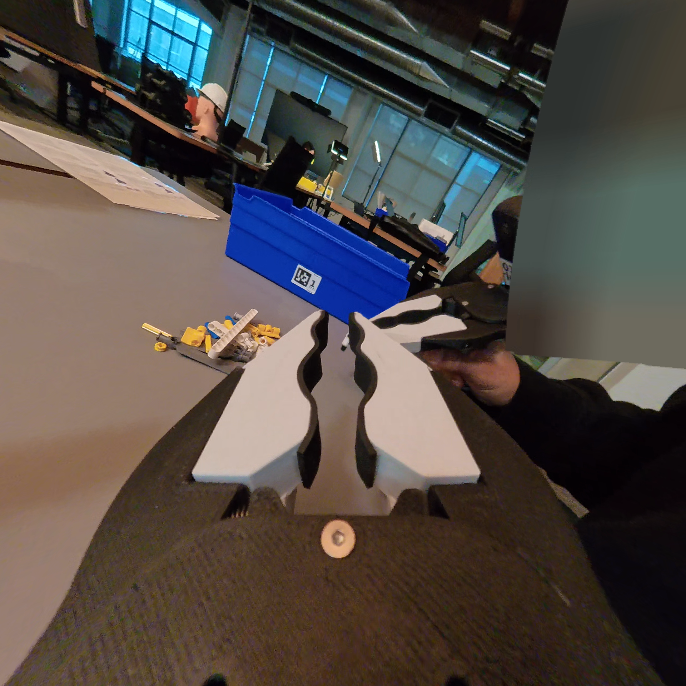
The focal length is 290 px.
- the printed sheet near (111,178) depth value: 0.493 meters
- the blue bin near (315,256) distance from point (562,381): 0.333 meters
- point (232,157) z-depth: 2.021 meters
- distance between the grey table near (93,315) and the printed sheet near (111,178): 0.432 meters
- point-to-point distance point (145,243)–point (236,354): 0.229 meters
